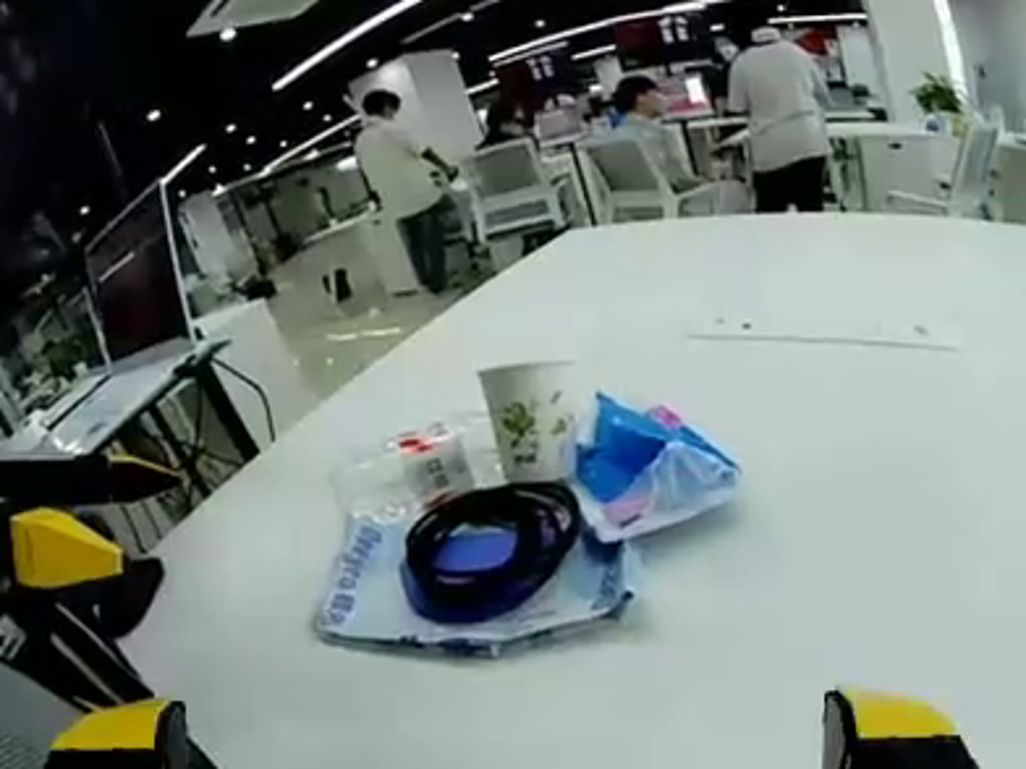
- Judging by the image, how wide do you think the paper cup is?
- 0.05 metres
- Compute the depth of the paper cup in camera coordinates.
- 0.36 metres
